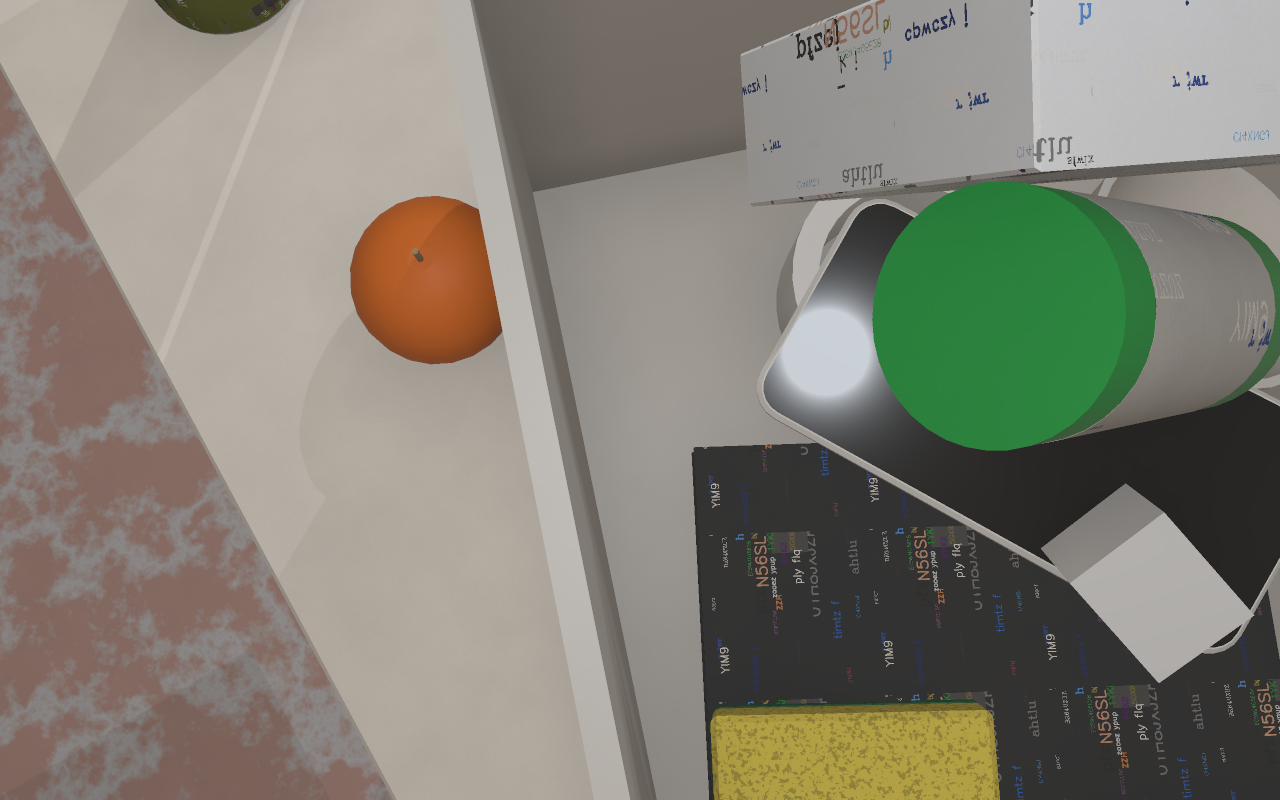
The block at (1146,582): how wide? (Unit: millimeters) 30
How far from the camera would you say the block at (1146,582) is? (Unit: millimeters) 271
Next, the distance between the bottle at (1069,314) and the block at (1146,582). (Unit: millimeters) 112
